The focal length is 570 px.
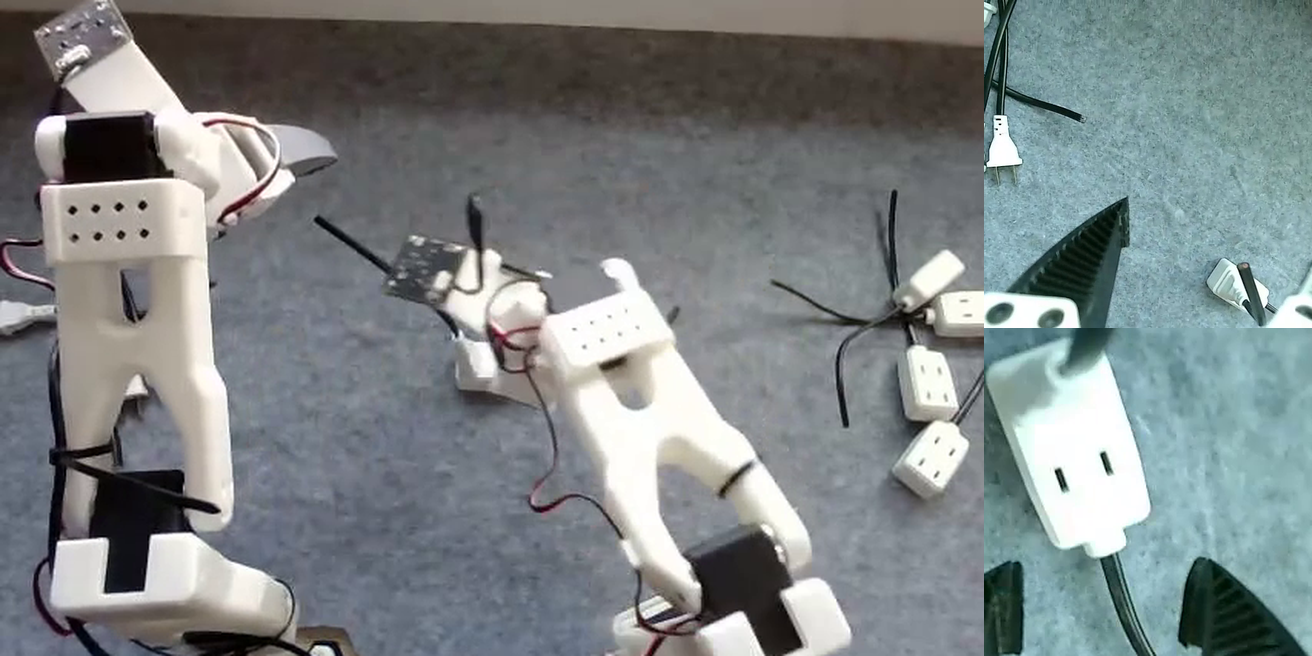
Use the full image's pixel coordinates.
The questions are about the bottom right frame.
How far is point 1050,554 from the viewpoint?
0.606ft

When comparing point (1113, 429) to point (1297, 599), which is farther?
point (1297, 599)

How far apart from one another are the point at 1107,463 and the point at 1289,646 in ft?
0.248

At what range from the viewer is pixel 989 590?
4.46 inches

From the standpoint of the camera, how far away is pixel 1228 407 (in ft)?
0.619

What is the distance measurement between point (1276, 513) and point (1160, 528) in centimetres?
4.2

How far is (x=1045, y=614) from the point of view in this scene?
19.0cm

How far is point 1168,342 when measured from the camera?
0.176m

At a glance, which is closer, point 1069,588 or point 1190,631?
point 1190,631

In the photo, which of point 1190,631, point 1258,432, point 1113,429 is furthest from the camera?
point 1258,432

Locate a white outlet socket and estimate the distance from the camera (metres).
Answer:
(1074,446), 0.156 metres

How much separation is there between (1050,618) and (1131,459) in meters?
0.066

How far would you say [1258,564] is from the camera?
0.210m

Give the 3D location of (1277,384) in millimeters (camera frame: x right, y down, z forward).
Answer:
(41, -35, 191)

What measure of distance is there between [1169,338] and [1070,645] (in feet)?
0.351

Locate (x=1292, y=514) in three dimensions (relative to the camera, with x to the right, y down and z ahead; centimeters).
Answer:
(5.0, 0.8, 20.8)

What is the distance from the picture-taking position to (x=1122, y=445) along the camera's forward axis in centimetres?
16.0

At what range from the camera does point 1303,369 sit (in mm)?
193
